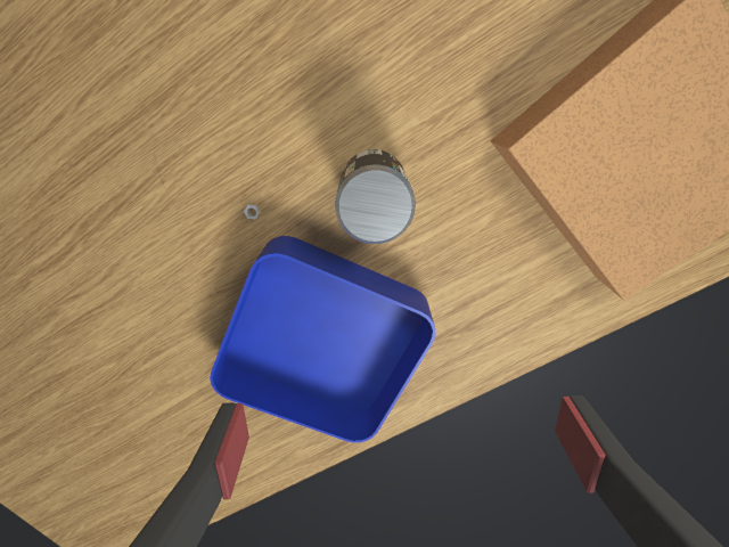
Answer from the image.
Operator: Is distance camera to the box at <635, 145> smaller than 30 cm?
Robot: no
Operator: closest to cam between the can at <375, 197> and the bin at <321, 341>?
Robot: the can
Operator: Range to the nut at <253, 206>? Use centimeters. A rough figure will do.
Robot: 50 cm
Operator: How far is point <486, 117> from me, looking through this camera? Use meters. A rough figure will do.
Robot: 0.46 m
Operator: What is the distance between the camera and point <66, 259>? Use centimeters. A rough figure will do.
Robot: 53 cm
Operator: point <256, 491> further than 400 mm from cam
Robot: yes
